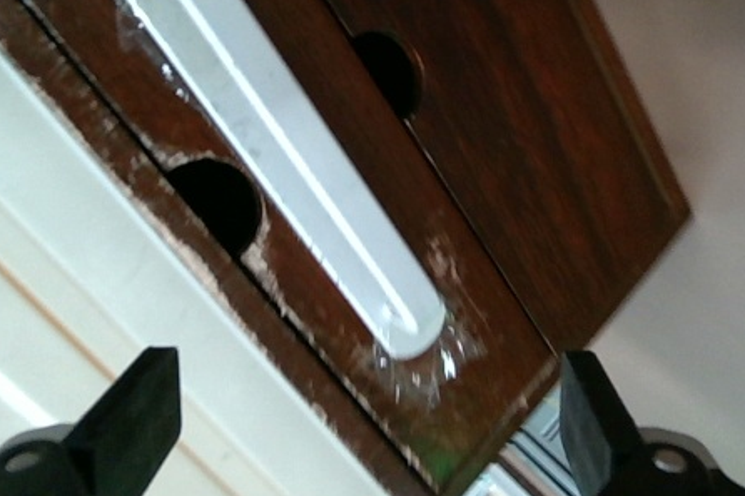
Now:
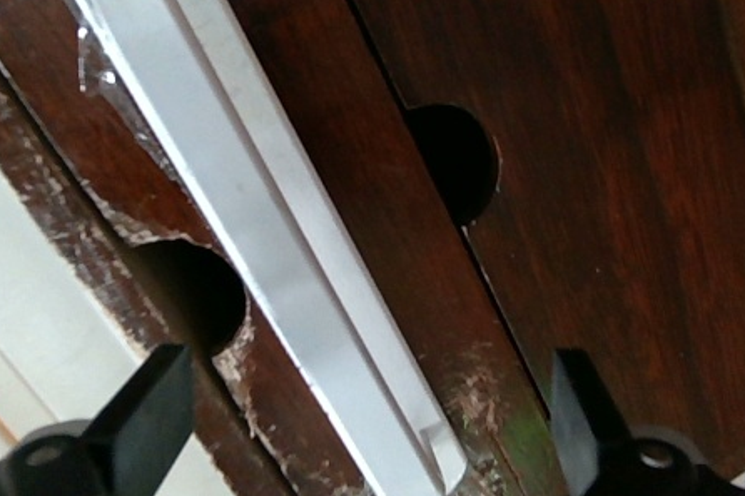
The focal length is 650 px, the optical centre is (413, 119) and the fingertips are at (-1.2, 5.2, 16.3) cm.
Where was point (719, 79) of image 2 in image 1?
out of view
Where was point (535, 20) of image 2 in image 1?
out of view
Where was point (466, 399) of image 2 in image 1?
[434, 260]
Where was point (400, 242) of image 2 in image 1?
[364, 139]
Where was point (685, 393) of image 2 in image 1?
[582, 228]
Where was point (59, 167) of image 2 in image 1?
[108, 110]
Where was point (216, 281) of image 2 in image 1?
[236, 188]
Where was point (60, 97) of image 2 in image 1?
[104, 54]
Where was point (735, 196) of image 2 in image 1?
[582, 76]
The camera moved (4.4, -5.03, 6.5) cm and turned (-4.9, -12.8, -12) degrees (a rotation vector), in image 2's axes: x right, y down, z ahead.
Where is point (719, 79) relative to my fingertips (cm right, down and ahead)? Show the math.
Same point in image 1: out of view, so can't triangulate
Depth by eye ≈ 21.9 cm
Right of the camera = (x - centre x) × depth / focal length = (719 - 413) × 21.9 / 650 = 10.3 cm
Down from the camera = (y - centre y) × depth / focal length = (79 - 119) × 21.9 / 650 = -1.3 cm
From the fingertips = (right, down, depth) - fingertips = (10.3, -1.3, 21.9) - (-1.2, 5.2, 16.3) = (11.5, -6.5, 5.6) cm
Between the fingers? no
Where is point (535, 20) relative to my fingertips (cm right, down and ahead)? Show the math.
Same point in image 1: out of view, so can't triangulate
Depth by eye ≈ 19.7 cm
Right of the camera = (x - centre x) × depth / focal length = (535 - 413) × 19.7 / 650 = 3.7 cm
Down from the camera = (y - centre y) × depth / focal length = (20 - 119) × 19.7 / 650 = -3.0 cm
From the fingertips = (right, down, depth) - fingertips = (3.7, -3.0, 19.7) - (-1.2, 5.2, 16.3) = (4.9, -8.2, 3.4) cm
Between the fingers? no
